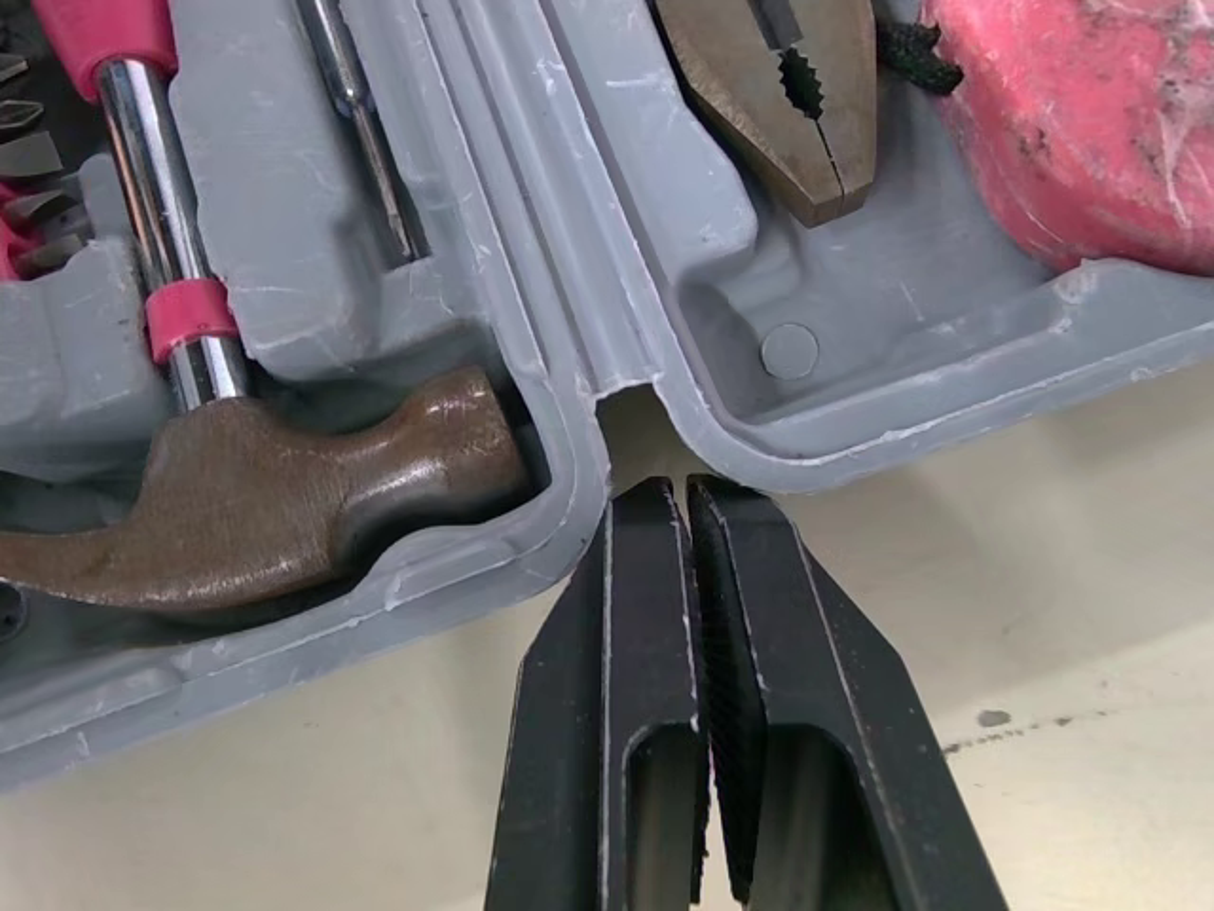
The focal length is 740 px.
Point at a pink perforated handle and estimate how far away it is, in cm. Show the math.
Pixel: (90, 33)
Edges: (55, 51), (175, 51)
Size in pixels = 175 − 55 = 120 px
Physical size ≈ 1.7 cm
Distance = focal length × physical size / size in pixels = 740 × 1.7 / 120 = 10.5 cm
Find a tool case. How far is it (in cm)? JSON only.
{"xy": [609, 257], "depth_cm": 9.3}
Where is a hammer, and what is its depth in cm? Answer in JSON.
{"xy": [255, 511], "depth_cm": 9.1}
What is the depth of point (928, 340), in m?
0.10
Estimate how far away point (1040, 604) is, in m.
0.10
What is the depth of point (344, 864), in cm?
10.8
